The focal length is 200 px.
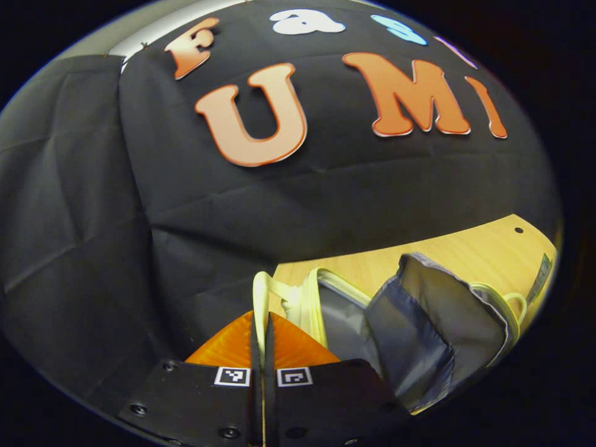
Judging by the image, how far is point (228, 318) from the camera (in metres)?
0.717

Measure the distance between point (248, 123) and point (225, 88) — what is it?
0.557 ft

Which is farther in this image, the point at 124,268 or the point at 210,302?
the point at 210,302

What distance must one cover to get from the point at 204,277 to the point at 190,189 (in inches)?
15.27

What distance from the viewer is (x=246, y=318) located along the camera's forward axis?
0.115 meters

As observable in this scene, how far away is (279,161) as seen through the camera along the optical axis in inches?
22.83

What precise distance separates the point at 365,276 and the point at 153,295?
71.8 centimetres

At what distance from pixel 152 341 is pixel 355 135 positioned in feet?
3.287

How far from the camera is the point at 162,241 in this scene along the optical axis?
0.621 m

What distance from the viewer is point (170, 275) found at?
0.621m

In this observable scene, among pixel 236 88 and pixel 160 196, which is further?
pixel 160 196

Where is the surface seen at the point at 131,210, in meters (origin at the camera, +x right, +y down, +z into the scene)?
(-0.578, -0.057, 0.520)

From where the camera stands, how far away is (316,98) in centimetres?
47.2

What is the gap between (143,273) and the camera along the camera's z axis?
51.1 cm

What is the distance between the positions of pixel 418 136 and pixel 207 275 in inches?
36.94

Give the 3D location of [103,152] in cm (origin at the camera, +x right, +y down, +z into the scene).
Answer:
(-66.0, -30.1, 39.7)

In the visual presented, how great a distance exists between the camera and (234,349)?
3.14 inches

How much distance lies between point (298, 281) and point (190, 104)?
30.04 inches

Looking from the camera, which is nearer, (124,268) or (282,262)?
(124,268)

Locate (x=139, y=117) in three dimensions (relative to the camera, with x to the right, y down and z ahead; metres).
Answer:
(-0.579, -0.483, 0.475)

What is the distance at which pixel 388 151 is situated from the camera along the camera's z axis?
0.529 metres
